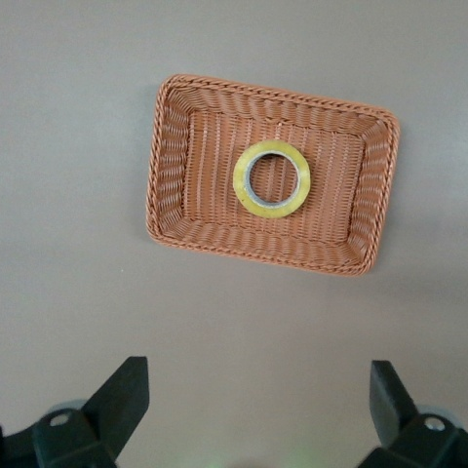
- Give your best guess for how wide the brown basket is.
- Around 243 mm.
- wondering how long the brown basket is
- Around 345 mm.
